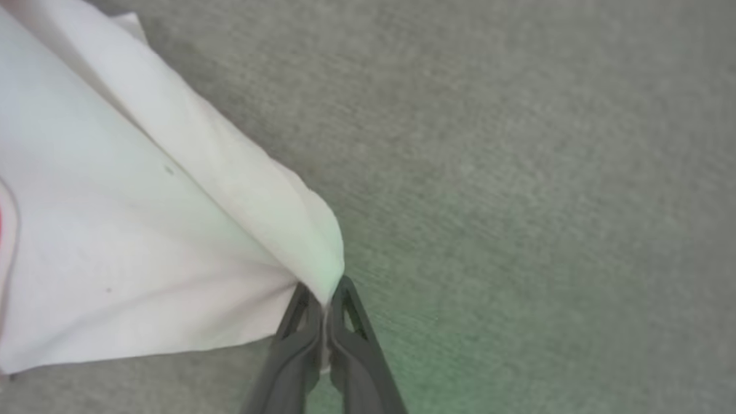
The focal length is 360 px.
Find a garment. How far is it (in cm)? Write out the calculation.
Pixel: (132, 243)
Edges: (99, 12), (99, 359)
Span in the image = 359 - 12 = 347 px
Physical span ~ 9.2 cm
Depth = focal length * physical span / span in the image = 360 * 9.2 / 347 = 9.5 cm
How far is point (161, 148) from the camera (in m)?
0.093
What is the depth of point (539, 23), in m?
0.118
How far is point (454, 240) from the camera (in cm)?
11.0
